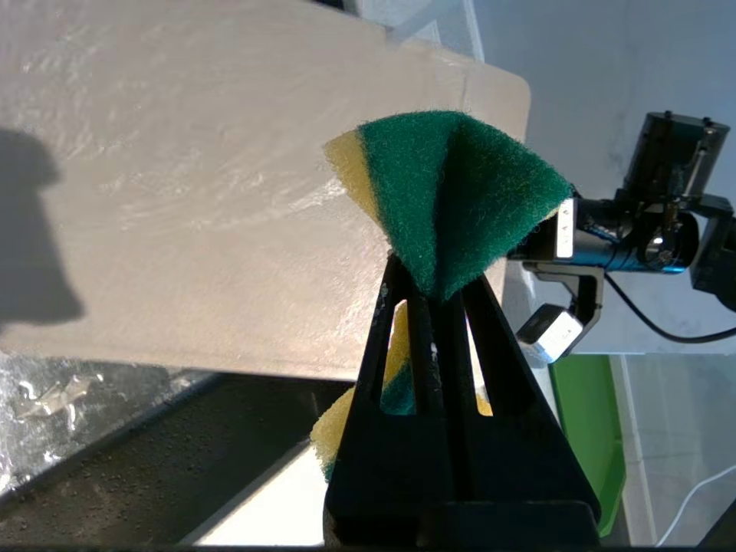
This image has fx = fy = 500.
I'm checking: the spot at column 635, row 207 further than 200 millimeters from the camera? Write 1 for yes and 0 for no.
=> 1
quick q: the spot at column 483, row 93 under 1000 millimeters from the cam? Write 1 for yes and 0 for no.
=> 1
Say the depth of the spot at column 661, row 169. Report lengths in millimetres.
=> ~371 millimeters.
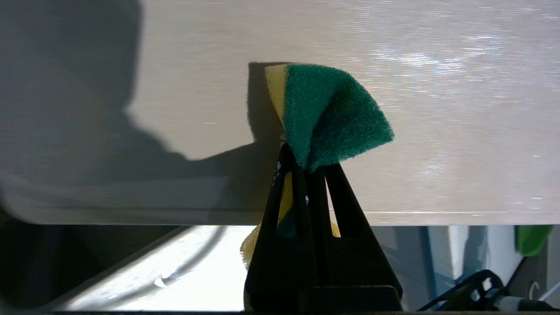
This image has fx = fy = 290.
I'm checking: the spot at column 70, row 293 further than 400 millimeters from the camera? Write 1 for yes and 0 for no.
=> 0
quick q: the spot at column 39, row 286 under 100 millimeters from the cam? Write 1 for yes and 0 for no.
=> 0
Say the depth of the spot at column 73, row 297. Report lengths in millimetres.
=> ~190 millimeters.
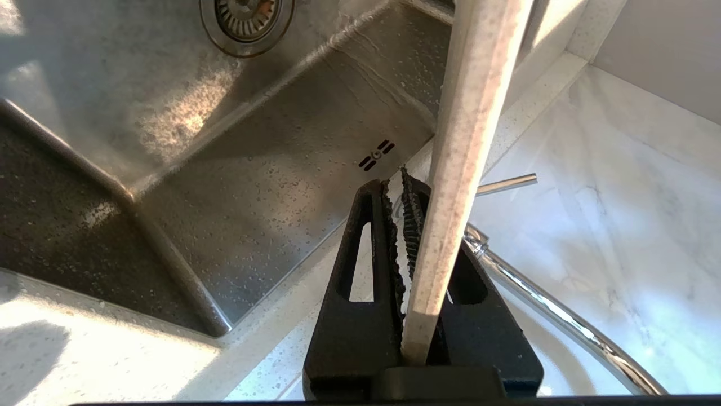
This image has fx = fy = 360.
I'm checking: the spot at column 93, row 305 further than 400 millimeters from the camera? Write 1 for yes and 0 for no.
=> 0
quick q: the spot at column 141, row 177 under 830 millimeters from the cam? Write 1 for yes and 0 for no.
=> 1
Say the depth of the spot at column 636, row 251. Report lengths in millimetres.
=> ~454 millimeters.
